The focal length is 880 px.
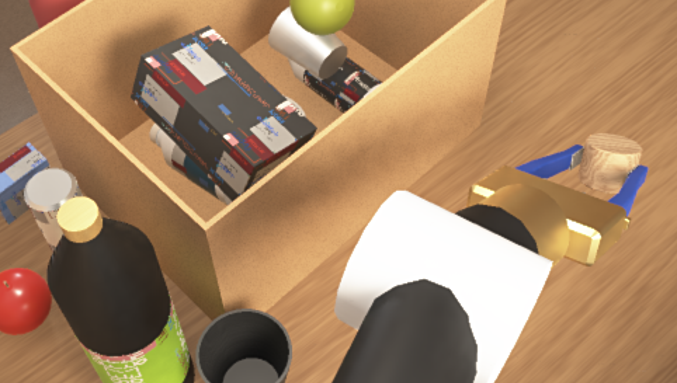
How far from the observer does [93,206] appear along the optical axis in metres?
0.634

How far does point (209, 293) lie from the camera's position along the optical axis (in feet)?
2.807

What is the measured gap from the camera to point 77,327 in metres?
0.700

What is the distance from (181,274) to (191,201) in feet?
0.439

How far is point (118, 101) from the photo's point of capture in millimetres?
1011

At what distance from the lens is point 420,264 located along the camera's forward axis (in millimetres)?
564

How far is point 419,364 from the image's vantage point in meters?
0.509

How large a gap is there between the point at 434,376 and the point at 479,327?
0.055m

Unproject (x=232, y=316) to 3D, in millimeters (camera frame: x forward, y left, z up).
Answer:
(840, 102, -120)

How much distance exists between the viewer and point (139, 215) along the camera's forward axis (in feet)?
2.864

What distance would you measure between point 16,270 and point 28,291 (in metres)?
0.032

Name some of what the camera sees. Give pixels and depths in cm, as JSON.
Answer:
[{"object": "bottle", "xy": [120, 310], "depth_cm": 67.4}, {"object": "cylinder", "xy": [607, 162], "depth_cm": 80.6}, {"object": "cup", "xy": [245, 359], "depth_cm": 89.5}]

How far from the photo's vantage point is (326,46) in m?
0.996

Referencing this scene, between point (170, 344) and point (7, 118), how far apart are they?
131.1cm

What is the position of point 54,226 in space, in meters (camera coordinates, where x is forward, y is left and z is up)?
(0.870, 0.287, -0.036)
